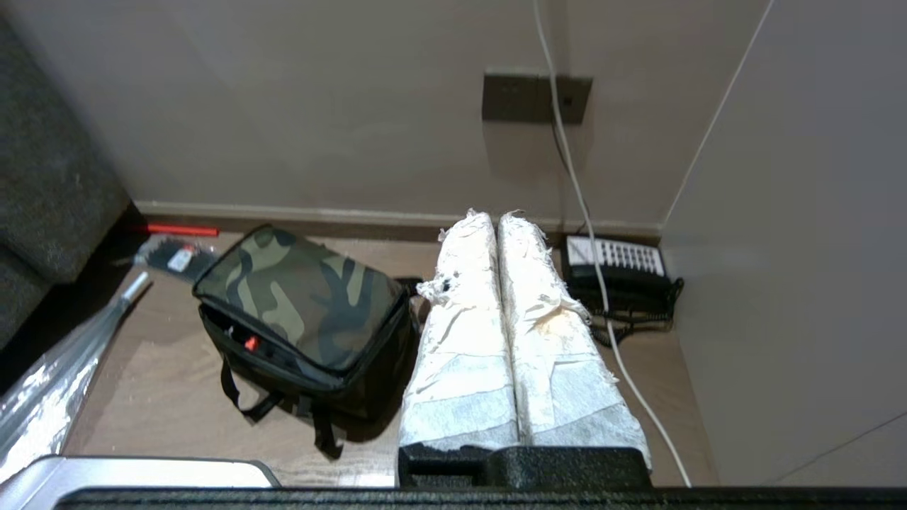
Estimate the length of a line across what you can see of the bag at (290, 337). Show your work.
Physical size ~ 34.9 cm
Endpoints: (201, 303), (400, 379)
Apparent size = sqrt((400 - 201)**2 + (379 - 303)**2) = 213 px
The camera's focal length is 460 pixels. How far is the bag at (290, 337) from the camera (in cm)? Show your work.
Distance from the camera = focal length * physical size / apparent size = 460 * 34.9 / 213 = 75.4 cm
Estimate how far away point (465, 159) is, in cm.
88.7
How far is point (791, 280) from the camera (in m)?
0.586
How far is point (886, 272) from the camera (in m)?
0.450
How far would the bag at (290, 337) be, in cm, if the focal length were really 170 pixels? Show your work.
Distance from the camera = focal length * physical size / apparent size = 170 * 34.9 / 213 = 27.9 cm
